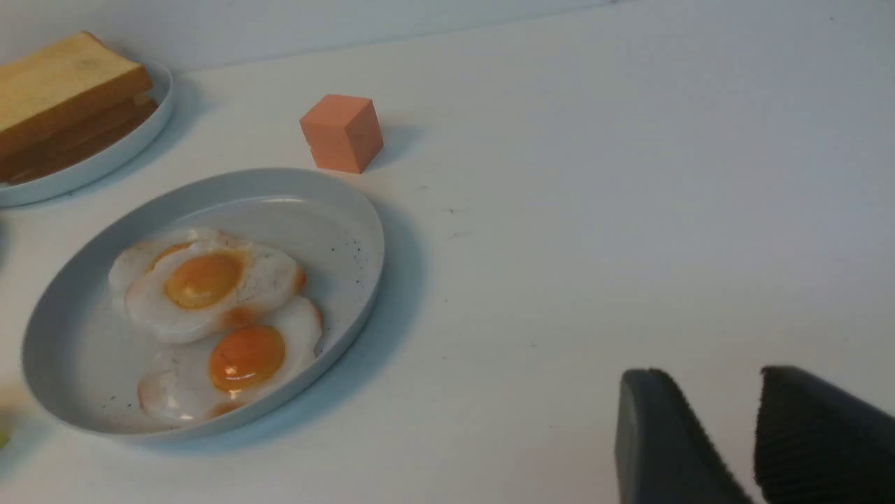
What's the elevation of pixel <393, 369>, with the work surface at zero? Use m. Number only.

0.00

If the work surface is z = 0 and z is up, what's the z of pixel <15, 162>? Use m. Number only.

0.03

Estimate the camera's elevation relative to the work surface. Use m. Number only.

0.24

